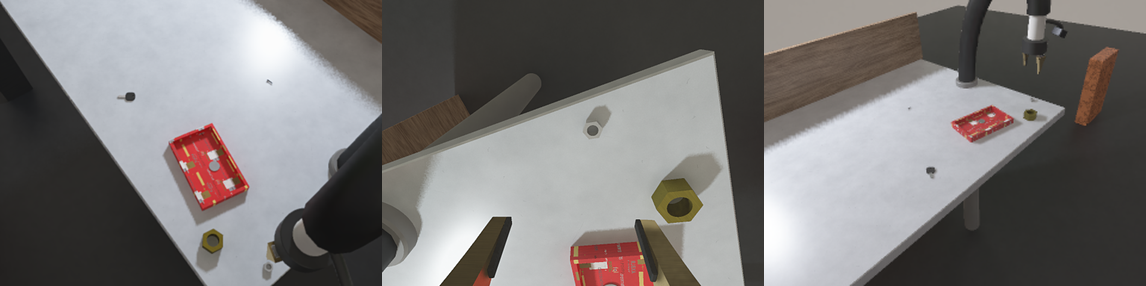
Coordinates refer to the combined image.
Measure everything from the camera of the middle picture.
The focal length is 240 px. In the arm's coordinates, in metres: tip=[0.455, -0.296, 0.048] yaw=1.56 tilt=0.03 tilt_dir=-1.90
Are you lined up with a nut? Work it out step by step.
Nut: at (592, 134)
Spot straight below the gripper: (578, 134)
Gap right in the picture ≈ 0.013 m
Gap up in the picture ≈ 0.002 m
Picture right, in the arm's axes = (cos(yaw), sin(yaw)) = (cos(1.56), sin(1.56)) = (0.011, 1.000)
Picture up, in the arm's axes = (-sin(yaw), cos(yaw)) = (-1.000, 0.011)
Move = gap right × picture right + gap up × picture up = 0.013 × (0.011, 1.000) + 0.002 × (-1.000, 0.011) = (-0.002, 0.013) m
Goal = tip + move = (0.455, -0.296) + (-0.002, 0.013) = (0.453, -0.283) m
Distance to move = √((-0.002)² + 0.013²) = 0.013 m
Lined up (within 0.02 m)? 0.013 < 0.02, so yes
